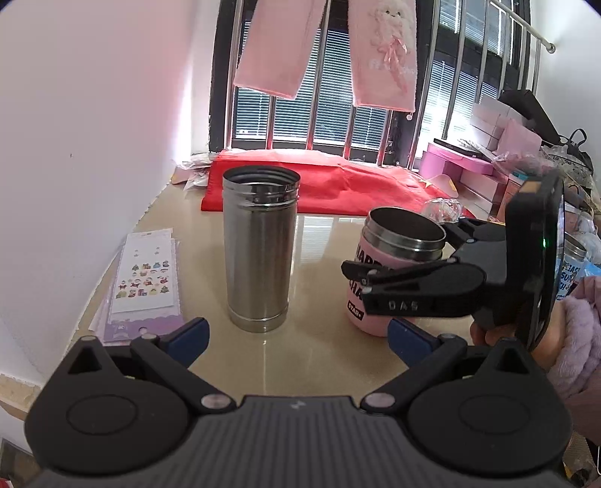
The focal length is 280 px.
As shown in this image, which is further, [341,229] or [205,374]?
[341,229]

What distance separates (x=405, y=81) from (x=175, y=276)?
0.795m

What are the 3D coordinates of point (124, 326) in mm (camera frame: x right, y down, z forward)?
(-178, 78, 235)

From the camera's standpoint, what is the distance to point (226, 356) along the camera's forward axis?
0.234 m

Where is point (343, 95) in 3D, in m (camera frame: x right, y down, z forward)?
(0.143, -0.504, 0.814)

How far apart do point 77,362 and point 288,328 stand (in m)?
0.223

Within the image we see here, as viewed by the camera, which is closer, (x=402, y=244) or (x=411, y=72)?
(x=402, y=244)

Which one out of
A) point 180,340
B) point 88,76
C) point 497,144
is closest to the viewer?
point 180,340

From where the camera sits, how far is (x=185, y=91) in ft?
2.227

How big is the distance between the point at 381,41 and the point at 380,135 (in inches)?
14.58

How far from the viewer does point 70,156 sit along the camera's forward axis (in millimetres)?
204

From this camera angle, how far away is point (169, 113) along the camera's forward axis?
0.558 metres

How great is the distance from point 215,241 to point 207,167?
1.159ft

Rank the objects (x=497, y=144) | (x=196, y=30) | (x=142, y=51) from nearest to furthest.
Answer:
(x=142, y=51), (x=196, y=30), (x=497, y=144)

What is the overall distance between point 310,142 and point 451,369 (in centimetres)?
86.9

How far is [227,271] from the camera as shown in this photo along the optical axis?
0.791ft

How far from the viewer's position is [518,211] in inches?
4.61

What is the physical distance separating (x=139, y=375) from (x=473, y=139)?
111.0cm

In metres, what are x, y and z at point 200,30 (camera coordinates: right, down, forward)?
(-0.318, -0.696, 0.644)

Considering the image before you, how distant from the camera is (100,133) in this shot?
10.30 inches

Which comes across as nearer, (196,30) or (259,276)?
(259,276)

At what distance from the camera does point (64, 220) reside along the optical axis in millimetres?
205

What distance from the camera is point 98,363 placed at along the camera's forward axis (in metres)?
0.066
